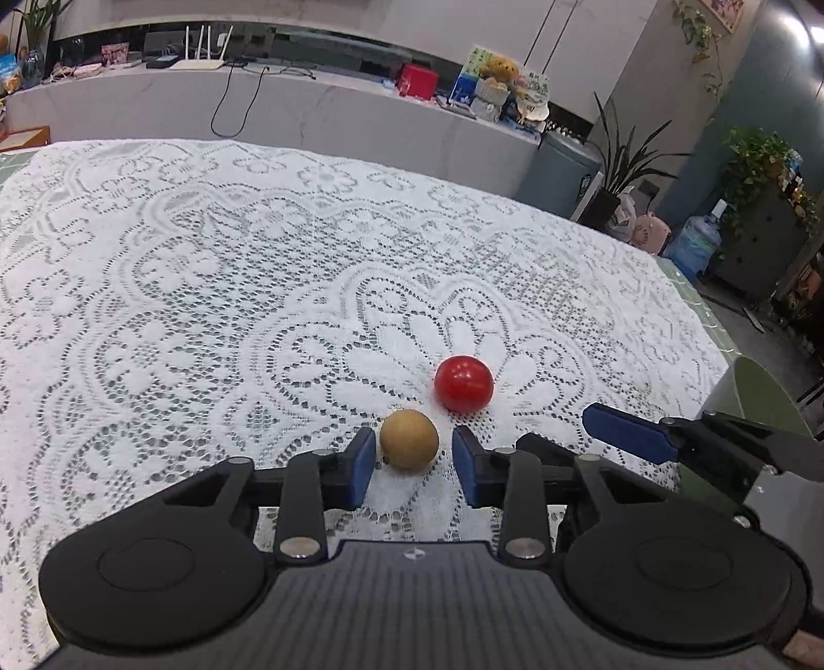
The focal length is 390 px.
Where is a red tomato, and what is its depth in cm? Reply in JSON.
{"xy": [464, 382], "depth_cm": 19.0}
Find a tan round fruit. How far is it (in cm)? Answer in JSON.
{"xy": [407, 431], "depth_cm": 16.2}
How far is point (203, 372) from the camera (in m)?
0.169
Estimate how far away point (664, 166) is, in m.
1.725
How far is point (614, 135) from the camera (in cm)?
151.6
